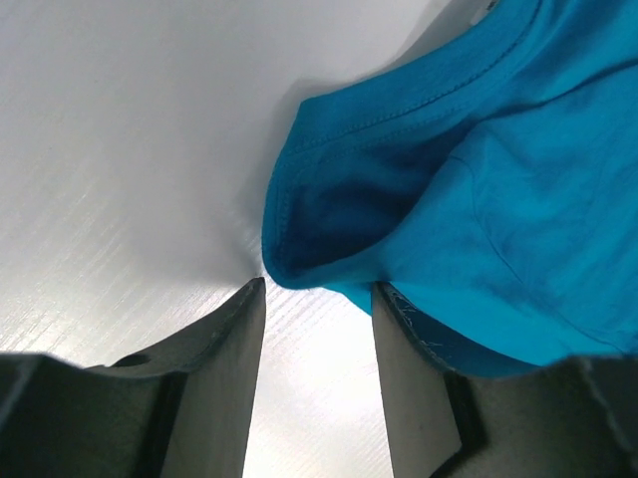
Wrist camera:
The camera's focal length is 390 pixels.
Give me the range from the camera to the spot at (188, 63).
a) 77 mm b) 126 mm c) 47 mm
b

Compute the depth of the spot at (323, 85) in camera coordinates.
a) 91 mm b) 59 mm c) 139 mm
c

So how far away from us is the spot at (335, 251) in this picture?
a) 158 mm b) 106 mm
a

